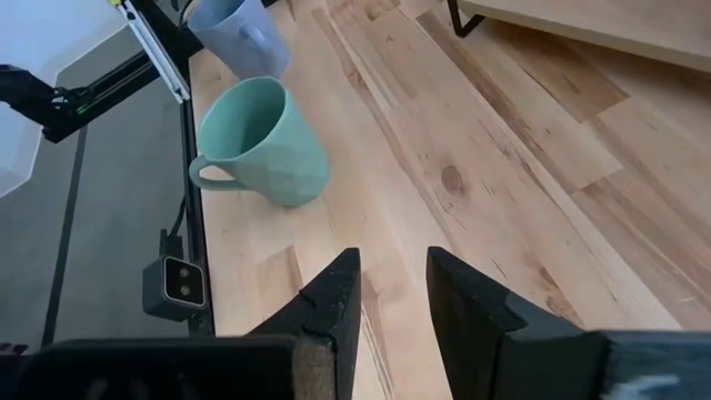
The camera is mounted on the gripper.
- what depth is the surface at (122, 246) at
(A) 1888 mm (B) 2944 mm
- A
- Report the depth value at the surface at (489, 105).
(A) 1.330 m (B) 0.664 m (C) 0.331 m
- C
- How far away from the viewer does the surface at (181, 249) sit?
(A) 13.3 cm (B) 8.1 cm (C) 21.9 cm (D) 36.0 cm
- D
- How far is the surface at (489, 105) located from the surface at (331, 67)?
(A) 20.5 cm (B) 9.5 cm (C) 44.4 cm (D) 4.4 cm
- A
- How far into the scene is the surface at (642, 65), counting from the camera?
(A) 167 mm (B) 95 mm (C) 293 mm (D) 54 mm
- C
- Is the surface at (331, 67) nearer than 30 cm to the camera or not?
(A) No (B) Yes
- A
